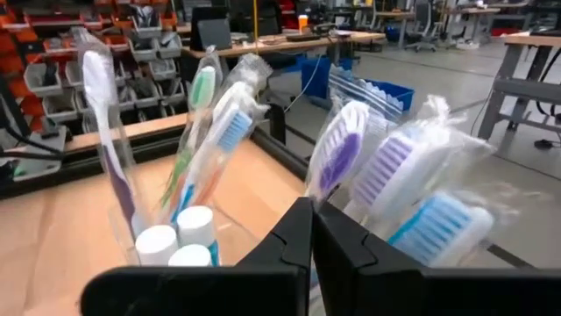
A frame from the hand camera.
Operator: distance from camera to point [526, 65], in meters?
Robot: 2.2
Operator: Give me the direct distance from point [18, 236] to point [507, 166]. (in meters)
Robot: 2.5
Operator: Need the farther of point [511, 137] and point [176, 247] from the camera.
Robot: point [511, 137]
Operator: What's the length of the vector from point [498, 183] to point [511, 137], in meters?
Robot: 0.8
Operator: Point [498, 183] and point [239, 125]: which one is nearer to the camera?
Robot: point [239, 125]
